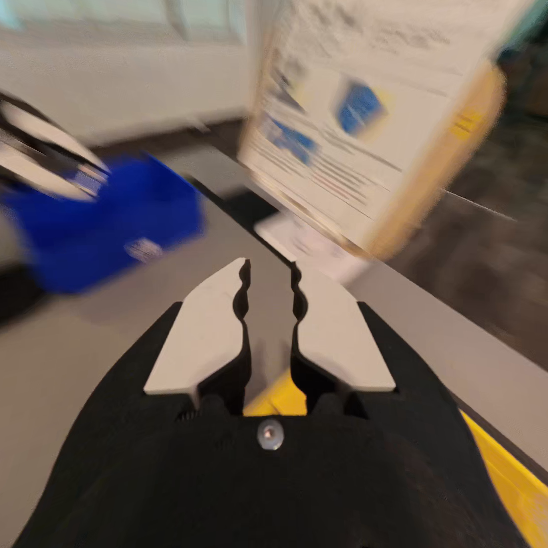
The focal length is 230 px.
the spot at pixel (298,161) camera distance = 0.373 metres
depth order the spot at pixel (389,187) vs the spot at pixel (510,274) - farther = the spot at pixel (510,274)
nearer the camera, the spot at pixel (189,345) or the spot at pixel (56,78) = the spot at pixel (189,345)
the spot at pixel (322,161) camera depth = 0.345 metres
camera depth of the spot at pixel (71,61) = 1.897 metres
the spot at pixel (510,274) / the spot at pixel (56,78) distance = 3.761 metres
